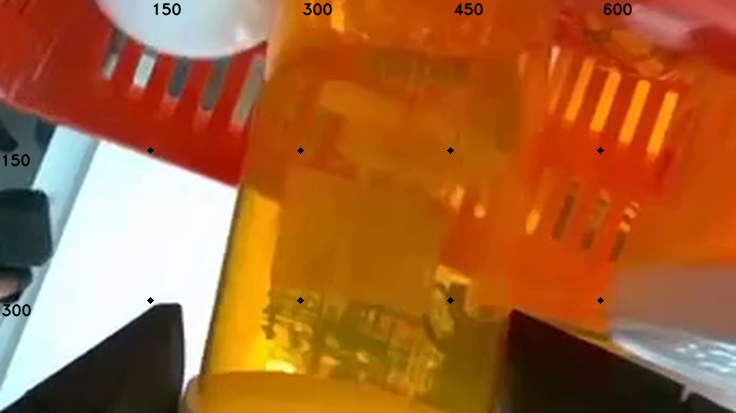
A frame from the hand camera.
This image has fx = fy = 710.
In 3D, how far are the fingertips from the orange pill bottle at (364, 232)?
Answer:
~1.0 inches
